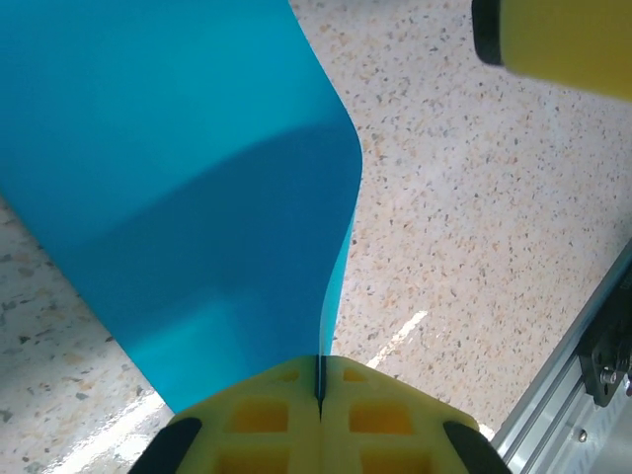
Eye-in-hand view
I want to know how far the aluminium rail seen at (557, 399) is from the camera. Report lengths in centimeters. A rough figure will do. 28 cm.
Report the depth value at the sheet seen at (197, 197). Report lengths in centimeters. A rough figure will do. 12 cm.
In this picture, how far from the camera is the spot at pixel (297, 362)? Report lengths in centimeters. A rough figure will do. 8 cm.
